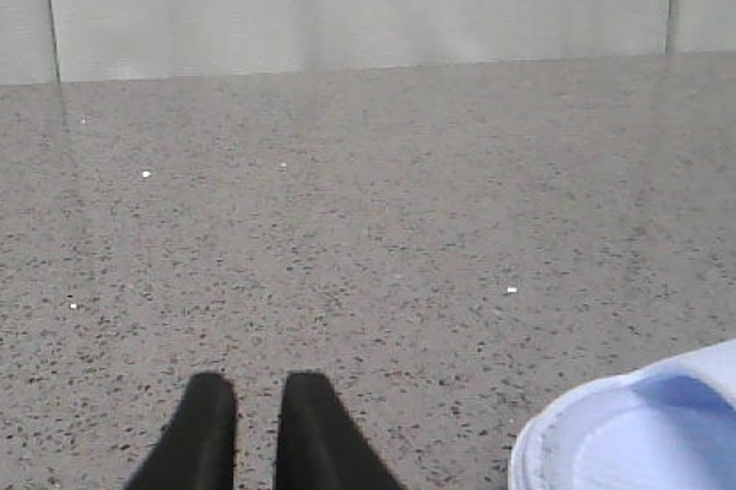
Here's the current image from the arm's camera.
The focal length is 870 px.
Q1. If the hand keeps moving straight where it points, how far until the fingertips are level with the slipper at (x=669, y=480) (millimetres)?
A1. 69 mm more.

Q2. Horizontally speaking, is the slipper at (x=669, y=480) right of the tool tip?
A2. Yes

